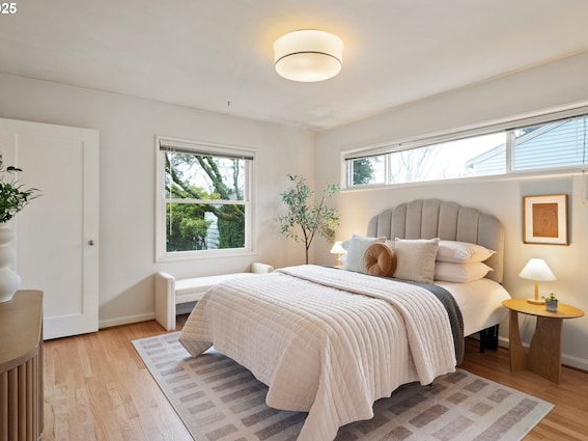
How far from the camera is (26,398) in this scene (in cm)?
118

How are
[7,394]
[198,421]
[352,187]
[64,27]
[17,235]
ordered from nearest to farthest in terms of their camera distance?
[7,394]
[198,421]
[64,27]
[17,235]
[352,187]

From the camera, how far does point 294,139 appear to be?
506 cm

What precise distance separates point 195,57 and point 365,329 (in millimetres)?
2468

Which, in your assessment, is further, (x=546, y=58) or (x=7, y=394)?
(x=546, y=58)

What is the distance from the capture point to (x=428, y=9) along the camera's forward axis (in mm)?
2118

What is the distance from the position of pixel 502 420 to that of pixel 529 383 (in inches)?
26.2

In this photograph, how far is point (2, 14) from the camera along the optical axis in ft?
7.41

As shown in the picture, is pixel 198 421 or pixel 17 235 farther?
pixel 17 235

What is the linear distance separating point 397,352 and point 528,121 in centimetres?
240

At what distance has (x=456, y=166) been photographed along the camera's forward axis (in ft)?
11.6

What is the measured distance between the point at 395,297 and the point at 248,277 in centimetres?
135

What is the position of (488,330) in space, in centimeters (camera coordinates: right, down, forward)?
(178, 101, 307)

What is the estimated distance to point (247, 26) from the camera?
2329mm

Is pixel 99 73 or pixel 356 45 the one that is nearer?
pixel 356 45

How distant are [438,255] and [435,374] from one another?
1178 mm

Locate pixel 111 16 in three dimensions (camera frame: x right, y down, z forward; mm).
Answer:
(-1194, -1337, 2247)

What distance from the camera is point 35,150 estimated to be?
3188 mm

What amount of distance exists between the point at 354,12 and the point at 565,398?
2.91 metres

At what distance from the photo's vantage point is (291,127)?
4.97 m

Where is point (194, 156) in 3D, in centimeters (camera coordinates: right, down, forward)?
(-125, -81, 430)

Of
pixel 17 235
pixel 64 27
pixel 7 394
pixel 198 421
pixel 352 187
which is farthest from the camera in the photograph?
pixel 352 187

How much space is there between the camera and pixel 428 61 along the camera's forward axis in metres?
2.83
